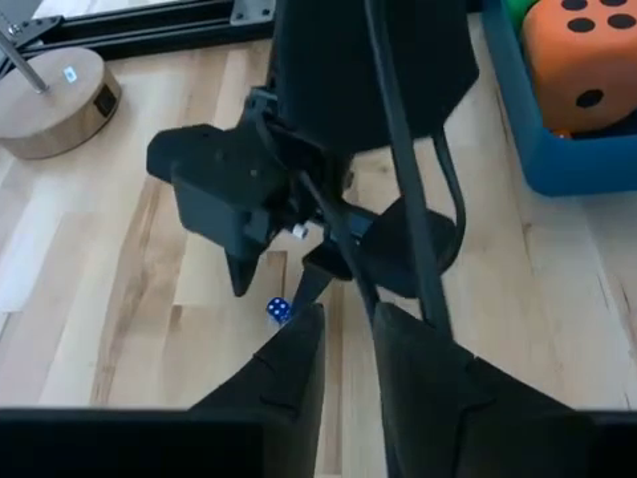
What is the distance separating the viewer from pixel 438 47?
13.2cm

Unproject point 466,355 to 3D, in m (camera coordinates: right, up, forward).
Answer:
(0.026, -0.021, 0.077)

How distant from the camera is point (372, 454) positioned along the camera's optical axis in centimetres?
25.4

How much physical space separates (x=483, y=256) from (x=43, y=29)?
1.951 feet

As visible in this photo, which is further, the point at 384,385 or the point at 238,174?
the point at 238,174

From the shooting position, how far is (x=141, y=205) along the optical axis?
15.23 inches

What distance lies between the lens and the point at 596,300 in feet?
0.923

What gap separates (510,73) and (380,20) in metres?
0.272

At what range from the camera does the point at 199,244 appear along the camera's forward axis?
1.160ft

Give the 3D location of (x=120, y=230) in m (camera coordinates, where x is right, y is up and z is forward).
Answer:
(-0.175, 0.008, 0.376)

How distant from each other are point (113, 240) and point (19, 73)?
0.864 ft

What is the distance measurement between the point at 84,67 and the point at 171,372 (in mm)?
359

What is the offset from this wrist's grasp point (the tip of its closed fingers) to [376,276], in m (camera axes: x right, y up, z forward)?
(0.020, 0.001, 0.109)

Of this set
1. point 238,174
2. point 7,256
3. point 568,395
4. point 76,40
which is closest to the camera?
point 238,174

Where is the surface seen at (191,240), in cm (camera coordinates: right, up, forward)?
(-10.6, -0.2, 35.7)

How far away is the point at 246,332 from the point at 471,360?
0.251m

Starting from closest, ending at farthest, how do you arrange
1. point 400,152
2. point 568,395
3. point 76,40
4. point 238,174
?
point 400,152
point 238,174
point 568,395
point 76,40

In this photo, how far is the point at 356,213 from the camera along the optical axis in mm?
242

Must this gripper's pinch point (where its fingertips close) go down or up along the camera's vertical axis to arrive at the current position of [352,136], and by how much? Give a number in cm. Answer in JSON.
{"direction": "up", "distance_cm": 5.4}

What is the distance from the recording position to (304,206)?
20.1cm

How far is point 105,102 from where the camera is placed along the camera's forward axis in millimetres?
451

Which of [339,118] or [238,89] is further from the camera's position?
[238,89]

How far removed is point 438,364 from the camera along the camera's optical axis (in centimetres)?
7.2

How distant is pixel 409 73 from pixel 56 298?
1.116ft

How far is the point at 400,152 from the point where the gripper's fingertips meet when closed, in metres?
0.057

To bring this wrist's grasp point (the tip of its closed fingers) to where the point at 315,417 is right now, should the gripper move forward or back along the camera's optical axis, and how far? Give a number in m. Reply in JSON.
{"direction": "back", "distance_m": 0.033}

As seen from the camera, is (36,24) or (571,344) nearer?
(571,344)
